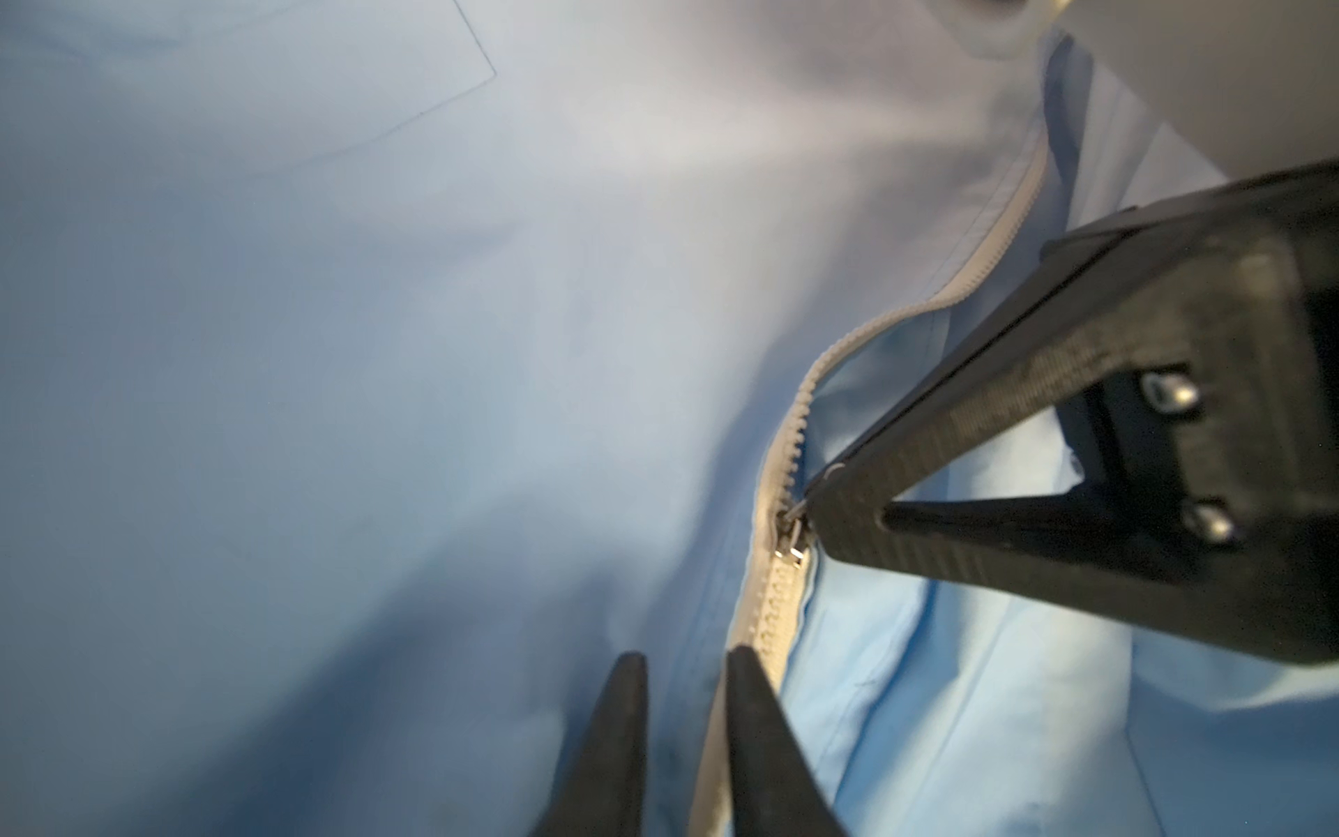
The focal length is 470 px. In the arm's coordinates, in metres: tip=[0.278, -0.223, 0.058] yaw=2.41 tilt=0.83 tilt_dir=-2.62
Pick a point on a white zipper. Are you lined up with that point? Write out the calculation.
White zipper: pixel (779, 600)
Where the gripper would land, going straight down: (646, 666)
Gap right in the image ≈ 0.025 m
Gap up in the image ≈ 0.014 m
Image right, in the arm's axes = (cos(yaw), sin(yaw)) = (cos(2.41), sin(2.41)) = (-0.744, 0.668)
Image up, in the arm's axes = (-sin(yaw), cos(yaw)) = (-0.668, -0.744)
Move = gap right * image right + gap up * image up = 0.025 * (-0.744, 0.668) + 0.014 * (-0.668, -0.744) = (-0.028, 0.006) m
Goal = tip + move = (0.278, -0.223) + (-0.028, 0.006) = (0.250, -0.217) m
Length of the move = sqrt((-0.028)^2 + 0.006^2) = 0.029 m
Lined up (within 0.02 m)? 0.029 >= 0.02, so no
